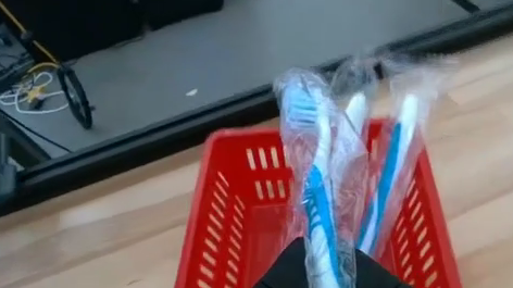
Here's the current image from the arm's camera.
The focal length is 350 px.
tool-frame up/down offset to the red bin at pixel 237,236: Down by 0.036 m.
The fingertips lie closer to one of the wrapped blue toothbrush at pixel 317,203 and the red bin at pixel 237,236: the wrapped blue toothbrush.
